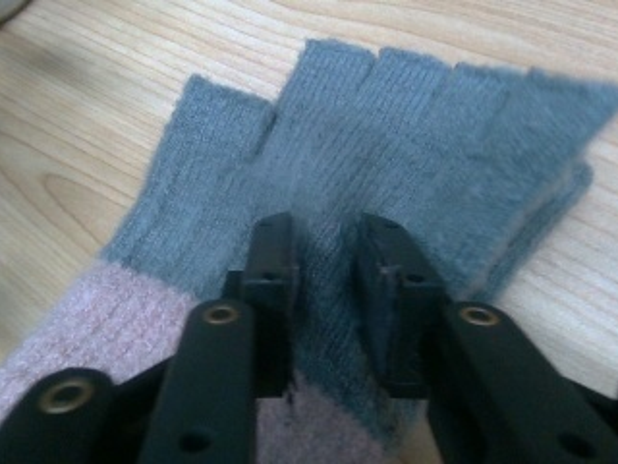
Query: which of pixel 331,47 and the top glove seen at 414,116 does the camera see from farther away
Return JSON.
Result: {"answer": "pixel 331,47"}
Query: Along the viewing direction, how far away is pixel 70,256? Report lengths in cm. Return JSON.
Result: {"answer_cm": 14}
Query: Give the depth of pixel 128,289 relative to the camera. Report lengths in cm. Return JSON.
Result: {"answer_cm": 11}
